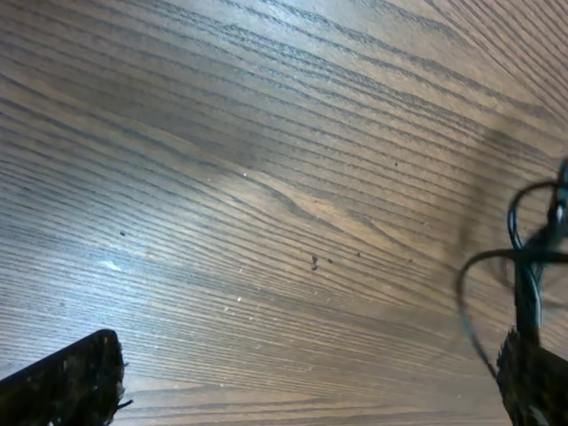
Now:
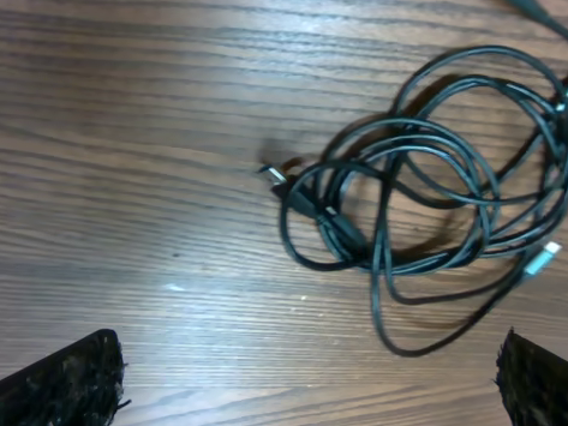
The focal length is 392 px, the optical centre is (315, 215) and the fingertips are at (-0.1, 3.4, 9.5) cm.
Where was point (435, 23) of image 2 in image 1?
[421, 77]
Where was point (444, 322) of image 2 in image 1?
[361, 344]
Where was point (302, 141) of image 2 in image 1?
[277, 151]
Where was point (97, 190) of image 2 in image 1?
[55, 149]
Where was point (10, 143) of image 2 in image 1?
out of view
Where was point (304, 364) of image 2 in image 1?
[222, 363]
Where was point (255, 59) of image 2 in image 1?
[255, 63]
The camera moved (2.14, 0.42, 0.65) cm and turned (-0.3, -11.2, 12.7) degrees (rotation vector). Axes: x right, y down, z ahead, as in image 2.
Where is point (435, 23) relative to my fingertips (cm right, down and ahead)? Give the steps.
In image 1: (421, 77)
Lens distortion: small
Without the rotation = (421, 77) rotated by (0.3, 11.2, -12.7) degrees = (472, 35)
Shift in x = 472 − 435 = 37 px
Pixels from centre = 472 − 315 = 157 px
Depth = (focal length × move right − pixels from centre × move ahead) ÷ shift = (392 × 2.14 − 157 × 0.65) ÷ 37 = (838.88 − 102.05) ÷ 37 = 736.83 ÷ 37 = 19.9 cm
Right of the camera ≈ 6.1 cm
Down from the camera ≈ -9.9 cm
From the fingertips = (right, down, depth) − fingertips = (6.1, -9.9, 19.9) − (-0.1, 3.4, 9.5) = (6.2, -13.3, 10.4) cm
Between the fingers? no
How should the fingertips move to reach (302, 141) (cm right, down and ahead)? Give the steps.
In image 1: (277, 151)
Lens distortion: small
Without the rotation = (277, 151) rotated by (0.3, 11.2, -12.7) degrees = (340, 151)
Shift in x = 340 − 302 = 38 px
Pixels from centre = 340 − 315 = 25 px
Depth = (focal length × move right − pixels from centre × move ahead) ÷ shift = (392 × 2.14 − 25 × 0.65) ÷ 38 = (838.88 − 16.25) ÷ 38 = 822.63 ÷ 38 = 21.6 cm
Right of the camera = (x − centre x) × depth ÷ focal length = (302 − 315) × 21.6 ÷ 392 = -0.7 cm
Down from the camera = (y − centre y) × depth ÷ focal length = (141 − 215) × 21.6 ÷ 392 = -4.1 cm
From the fingertips = (right, down, depth) − fingertips = (-0.7, -4.1, 21.6) − (-0.1, 3.4, 9.5) = (-0.6, -7.5, 12.1) cm
Between the fingers? no
